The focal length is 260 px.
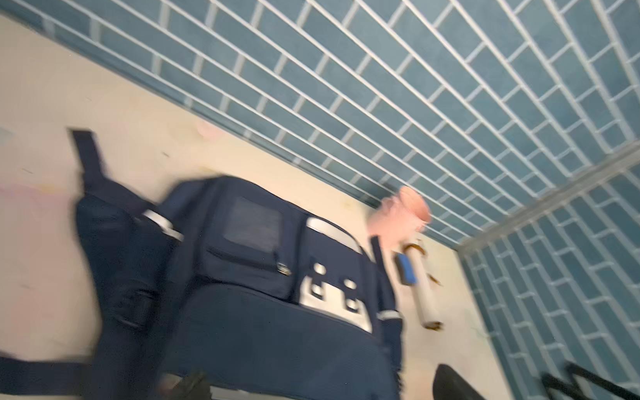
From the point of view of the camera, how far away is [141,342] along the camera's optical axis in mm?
221

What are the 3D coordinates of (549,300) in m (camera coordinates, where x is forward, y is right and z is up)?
(0.662, 0.598, -0.245)

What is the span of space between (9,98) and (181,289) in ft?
1.072

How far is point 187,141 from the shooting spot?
466mm

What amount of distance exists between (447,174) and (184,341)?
0.693 m

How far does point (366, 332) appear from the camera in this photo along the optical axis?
1.081 feet

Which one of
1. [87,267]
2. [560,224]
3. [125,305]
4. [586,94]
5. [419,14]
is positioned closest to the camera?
[125,305]

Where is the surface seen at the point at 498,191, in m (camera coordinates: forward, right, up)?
(0.755, 0.513, 0.019)

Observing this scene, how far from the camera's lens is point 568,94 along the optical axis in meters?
0.564

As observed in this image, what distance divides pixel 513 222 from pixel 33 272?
1041 mm

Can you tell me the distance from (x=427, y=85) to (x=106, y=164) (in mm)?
562

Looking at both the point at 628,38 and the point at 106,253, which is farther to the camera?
the point at 628,38

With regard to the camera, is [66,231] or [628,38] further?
[628,38]

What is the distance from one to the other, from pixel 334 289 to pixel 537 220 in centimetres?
73.1

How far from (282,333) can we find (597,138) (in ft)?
2.740

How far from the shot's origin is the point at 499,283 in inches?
30.23

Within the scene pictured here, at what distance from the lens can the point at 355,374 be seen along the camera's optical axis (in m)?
0.284

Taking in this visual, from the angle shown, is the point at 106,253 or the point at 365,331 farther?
the point at 365,331

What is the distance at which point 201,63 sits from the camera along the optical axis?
50.0 cm

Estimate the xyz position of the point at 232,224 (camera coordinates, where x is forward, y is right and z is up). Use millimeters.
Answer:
(343, -116, -32)

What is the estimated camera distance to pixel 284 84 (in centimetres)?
53.0

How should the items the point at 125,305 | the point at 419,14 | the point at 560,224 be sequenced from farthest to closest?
the point at 560,224 > the point at 419,14 > the point at 125,305

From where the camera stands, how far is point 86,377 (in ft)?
0.653
